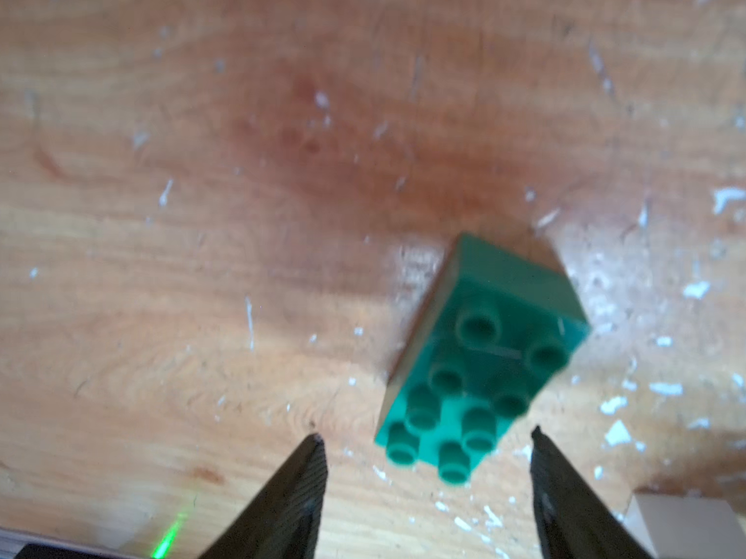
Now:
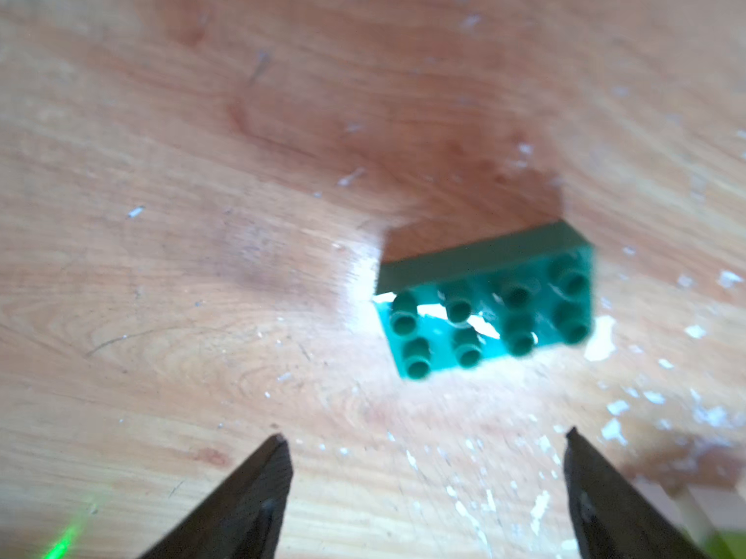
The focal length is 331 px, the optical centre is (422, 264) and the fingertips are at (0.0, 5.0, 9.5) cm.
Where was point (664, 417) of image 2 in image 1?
[699, 414]
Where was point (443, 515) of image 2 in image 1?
[445, 530]
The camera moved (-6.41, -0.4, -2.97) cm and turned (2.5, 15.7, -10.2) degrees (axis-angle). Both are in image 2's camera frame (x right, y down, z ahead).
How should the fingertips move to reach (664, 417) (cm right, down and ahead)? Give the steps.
Match in image 1: (699, 414)
Lens distortion: small
Corrected for the turn = (699, 414) rotated by (-2.5, -15.7, 10.2) degrees = (549, 441)
Shift in x = 549 - 664 = -115 px
Pixels from centre = 549 - 422 = 127 px
Depth = (focal length × move right - pixels from centre × move ahead) / shift = (331 × (-6.41) - 127 × (-2.97)) / (-115) = (-2121.71 - (-377.19)) / (-115) = -1744.52 / (-115) = 15.2 cm
Right of the camera ≈ 11.2 cm
Down from the camera ≈ 6.6 cm
Offset = (right, down, depth) - fingertips = (11.2, 6.6, 15.2) - (0.0, 5.0, 9.5) = (11.2, 1.6, 5.7) cm
Between the fingers? no
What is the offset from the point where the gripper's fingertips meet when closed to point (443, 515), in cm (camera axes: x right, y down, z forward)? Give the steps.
Match in image 1: (445, 530)
Lens distortion: small
Corrected for the turn = (445, 530) rotated by (-2.5, -15.7, 10.2) degrees = (300, 558)
Shift in x = 300 - 443 = -143 px
Pixels from centre = 300 - 422 = -122 px
Depth = (focal length × move right - pixels from centre × move ahead) / shift = (331 × (-6.41) - (-122) × (-2.97)) / (-143) = (-2121.71 - 362.34) / (-143) = -2484.05 / (-143) = 17.4 cm
Right of the camera ≈ 1.1 cm
Down from the camera ≈ 12.5 cm
Offset = (right, down, depth) - fingertips = (1.1, 12.5, 17.4) - (0.0, 5.0, 9.5) = (1.1, 7.5, 7.9) cm
Between the fingers? no
